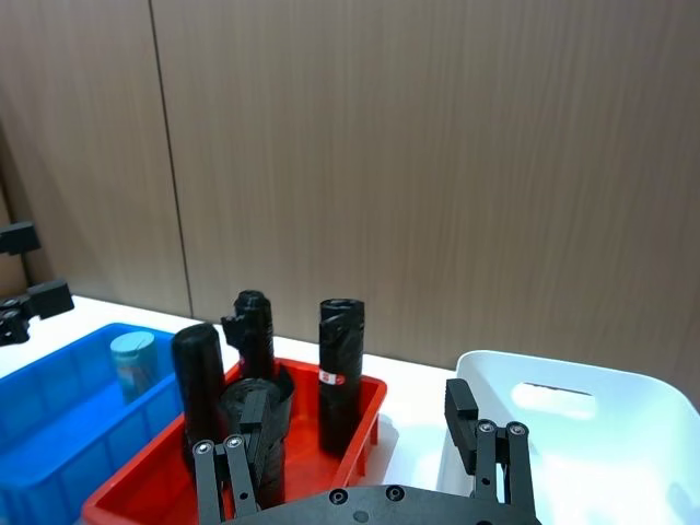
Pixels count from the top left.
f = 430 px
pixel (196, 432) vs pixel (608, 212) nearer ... pixel (196, 432)
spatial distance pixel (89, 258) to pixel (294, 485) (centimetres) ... 62.3
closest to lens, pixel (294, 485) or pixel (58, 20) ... pixel (294, 485)
